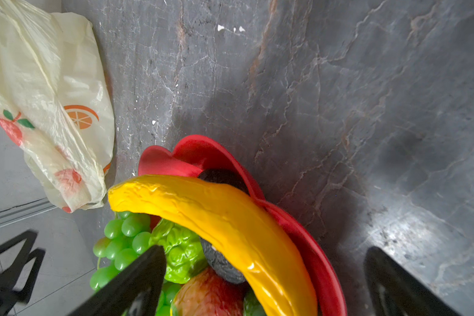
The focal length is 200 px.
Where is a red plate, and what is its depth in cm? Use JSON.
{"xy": [198, 153], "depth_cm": 16.7}
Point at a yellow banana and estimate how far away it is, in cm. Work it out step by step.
Location: (210, 208)
Opposite edges: (142, 176), (316, 298)
Span in pixels = √((316 - 142)² + (298 - 176)²) = 213 px
Physical span ≈ 13.3 cm
Distance from the camera = focal length · physical span / span in pixels = 200 · 13.3 / 213 = 12.5 cm
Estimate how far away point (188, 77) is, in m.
0.22
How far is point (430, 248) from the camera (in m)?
0.12
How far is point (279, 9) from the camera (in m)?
0.14
